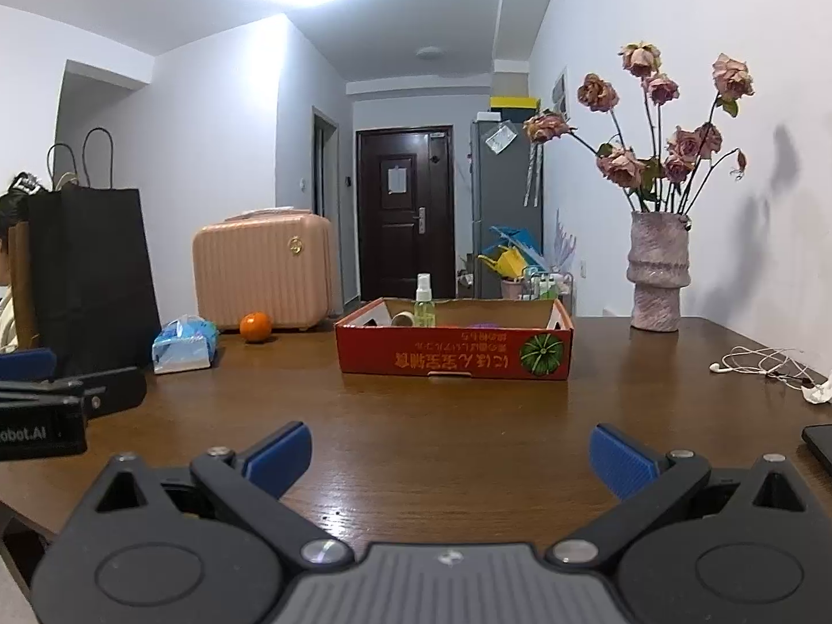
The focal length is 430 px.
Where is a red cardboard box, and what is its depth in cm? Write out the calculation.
Pixel: (480, 337)
Edges: (336, 338), (572, 340)
Size in pixels = √((572 − 336)² + (340 − 338)²) = 236 px
Real size ≈ 32.3 cm
Distance = focal length × real size ÷ size in pixels = 430 × 32.3 ÷ 236 = 58.9 cm
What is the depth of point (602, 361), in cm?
63.4
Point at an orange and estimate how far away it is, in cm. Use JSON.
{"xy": [257, 324], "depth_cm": 75.8}
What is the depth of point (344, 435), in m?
0.42
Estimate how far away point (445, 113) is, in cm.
470.7
